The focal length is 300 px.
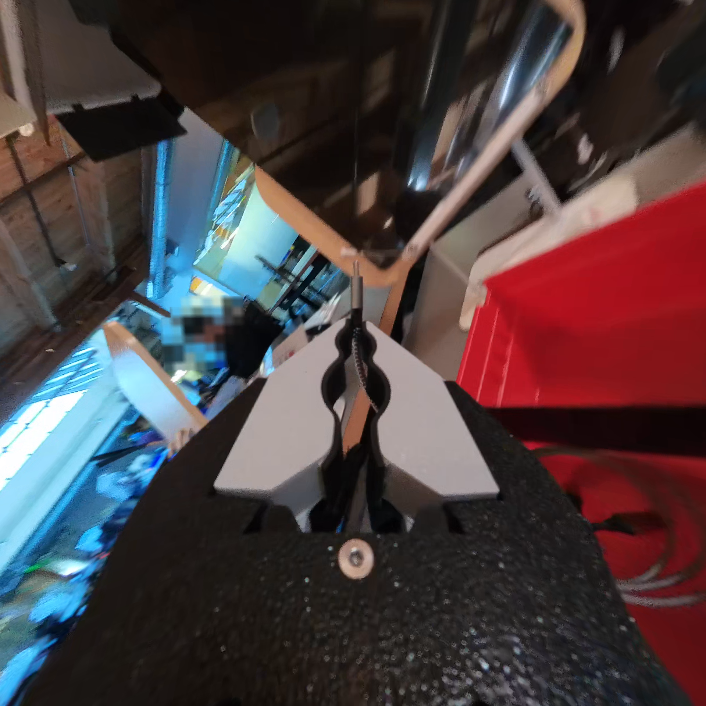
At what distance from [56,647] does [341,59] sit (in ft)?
18.895

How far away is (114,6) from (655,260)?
25.48 inches

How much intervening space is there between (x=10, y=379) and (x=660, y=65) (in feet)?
21.407

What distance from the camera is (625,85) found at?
1.335 ft

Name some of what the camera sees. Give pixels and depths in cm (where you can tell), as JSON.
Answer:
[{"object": "metal plug", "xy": [356, 294], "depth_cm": 13.8}, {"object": "braided usb-c cable", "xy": [361, 366]}, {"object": "black divider", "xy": [611, 430], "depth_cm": 20.5}, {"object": "red bin", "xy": [596, 343], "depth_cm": 29.1}]

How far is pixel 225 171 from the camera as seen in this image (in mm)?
4550

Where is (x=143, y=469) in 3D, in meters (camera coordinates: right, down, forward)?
(-3.269, 1.808, 4.616)

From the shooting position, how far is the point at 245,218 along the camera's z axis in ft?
15.770

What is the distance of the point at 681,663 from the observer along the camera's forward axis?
16.3 centimetres

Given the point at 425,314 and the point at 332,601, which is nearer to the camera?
the point at 332,601

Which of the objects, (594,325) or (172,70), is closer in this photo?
(594,325)

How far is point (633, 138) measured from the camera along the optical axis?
0.400 metres

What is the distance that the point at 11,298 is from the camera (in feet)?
12.622

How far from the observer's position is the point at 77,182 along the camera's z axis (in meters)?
3.600

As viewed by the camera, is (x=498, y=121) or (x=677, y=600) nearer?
(x=677, y=600)

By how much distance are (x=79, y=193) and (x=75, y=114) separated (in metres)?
4.764

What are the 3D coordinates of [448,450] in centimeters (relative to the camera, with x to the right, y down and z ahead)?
(2.3, 2.4, 7.3)

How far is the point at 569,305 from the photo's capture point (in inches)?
11.47
